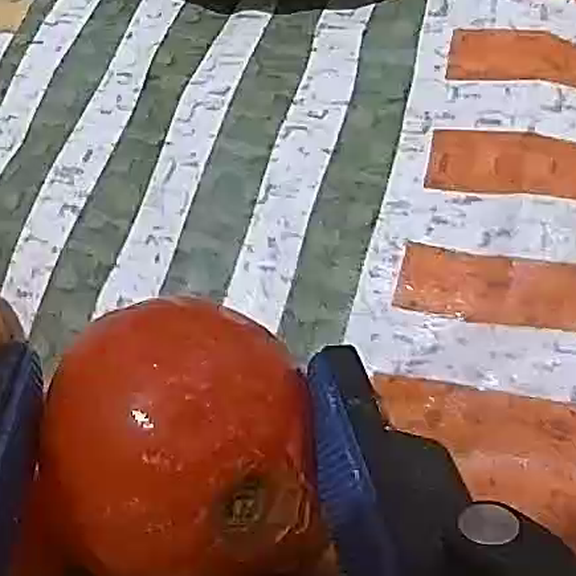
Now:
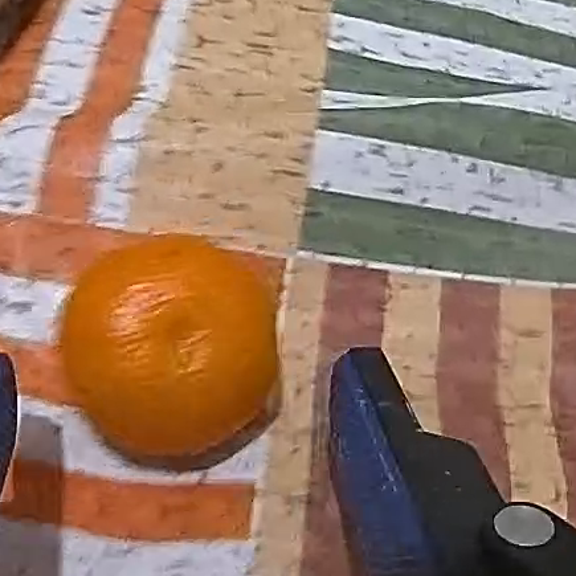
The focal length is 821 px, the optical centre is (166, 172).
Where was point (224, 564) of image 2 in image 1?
out of view
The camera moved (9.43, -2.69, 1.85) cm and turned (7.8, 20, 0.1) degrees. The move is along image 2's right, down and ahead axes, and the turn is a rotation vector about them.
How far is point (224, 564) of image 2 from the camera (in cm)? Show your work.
Same point in image 1: out of view, so can't triangulate
Depth ≈ 12.0 cm
